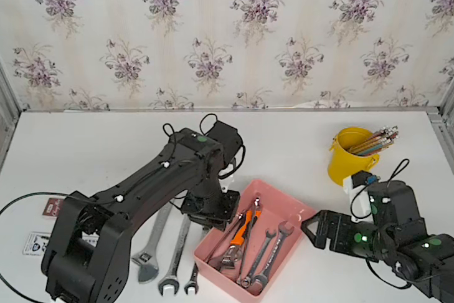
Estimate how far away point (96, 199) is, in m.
0.561
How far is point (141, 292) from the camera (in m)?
0.916
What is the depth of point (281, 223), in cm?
100.4
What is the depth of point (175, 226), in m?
1.007
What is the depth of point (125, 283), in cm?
57.8
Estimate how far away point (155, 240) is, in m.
0.978
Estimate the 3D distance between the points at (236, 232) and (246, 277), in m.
0.098
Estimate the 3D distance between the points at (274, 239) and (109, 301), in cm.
49.7
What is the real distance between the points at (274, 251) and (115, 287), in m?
0.473
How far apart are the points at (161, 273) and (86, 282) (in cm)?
40.3
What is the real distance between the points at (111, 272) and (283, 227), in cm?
54.2
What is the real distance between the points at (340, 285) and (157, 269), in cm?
37.5
